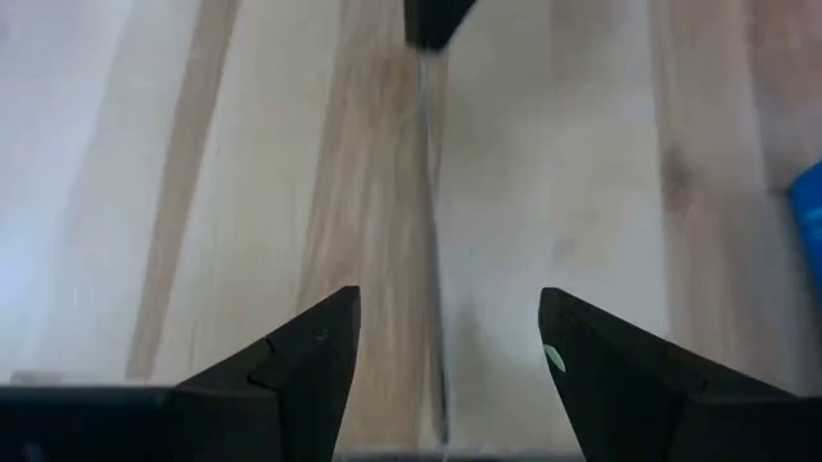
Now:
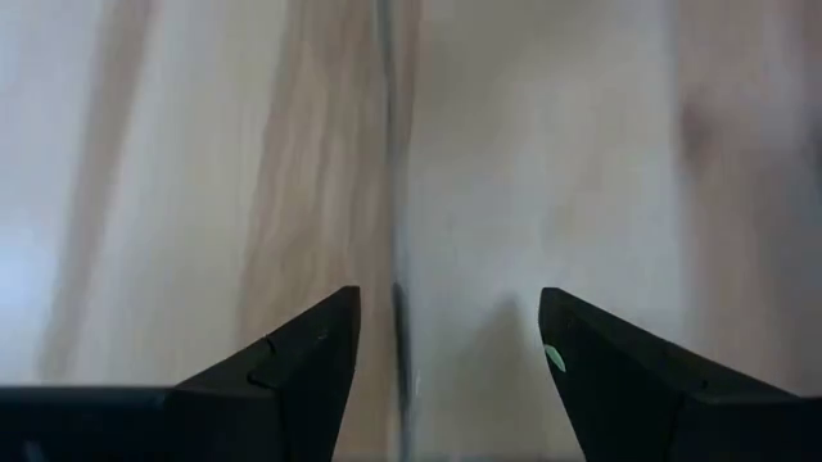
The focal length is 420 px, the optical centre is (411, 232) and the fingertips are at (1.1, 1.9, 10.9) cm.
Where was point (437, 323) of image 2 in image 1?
[463, 333]
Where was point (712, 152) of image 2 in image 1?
[691, 194]
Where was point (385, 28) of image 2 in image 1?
[417, 86]
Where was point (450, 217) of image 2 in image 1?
[472, 241]
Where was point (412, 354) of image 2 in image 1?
[442, 360]
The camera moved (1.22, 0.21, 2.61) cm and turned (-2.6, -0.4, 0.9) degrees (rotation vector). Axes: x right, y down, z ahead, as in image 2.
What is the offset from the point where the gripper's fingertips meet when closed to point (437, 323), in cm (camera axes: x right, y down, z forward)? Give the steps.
Match in image 1: (463, 333)
Lens distortion: small
With the camera's turn undone = (463, 333) rotated by (2.6, 0.4, -0.9) degrees = (467, 312)
Disparity in x = 467 - 437 = 30 px
Pixels from centre = 467 - 411 = 56 px
Depth = (focal length * move right - pixels from centre * move ahead) / disparity = (420 * 1.22 - 56 * 2.61) / 30 = (512.4 - 146.16) / 30 = 366.24 / 30 = 12.2 cm
Right of the camera = (x - centre x) * depth / focal length = (437 - 411) * 12.2 / 420 = 0.8 cm
Down from the camera = (y - centre y) * depth / focal length = (323 - 232) * 12.2 / 420 = 2.6 cm
Offset = (right, down, depth) - fingertips = (0.8, 2.6, 12.2) - (1.1, 1.9, 10.9) = (-0.3, 0.7, 1.3) cm
Between the fingers? maybe
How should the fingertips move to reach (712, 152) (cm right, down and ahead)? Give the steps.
Match in image 1: (691, 194)
Lens distortion: small
With the camera's turn undone = (691, 194) rotated by (2.6, 0.4, -0.9) degrees = (696, 170)
Disparity in y = 170 - 152 = 18 px
Pixels from centre = 170 - 232 = -62 px
Depth = (focal length * move down - pixels from centre * move ahead) / disparity = (420 * 0.21 - (-62) * 2.61) / 18 = (88.2 - (-161.82)) / 18 = 250.02 / 18 = 13.9 cm
Right of the camera = (x - centre x) * depth / focal length = (712 - 411) * 13.9 / 420 = 10.0 cm
Down from the camera = (y - centre y) * depth / focal length = (152 - 232) * 13.9 / 420 = -2.6 cm
Offset = (right, down, depth) - fingertips = (10.0, -2.6, 13.9) - (1.1, 1.9, 10.9) = (8.9, -4.5, 3.0) cm
Between the fingers? no
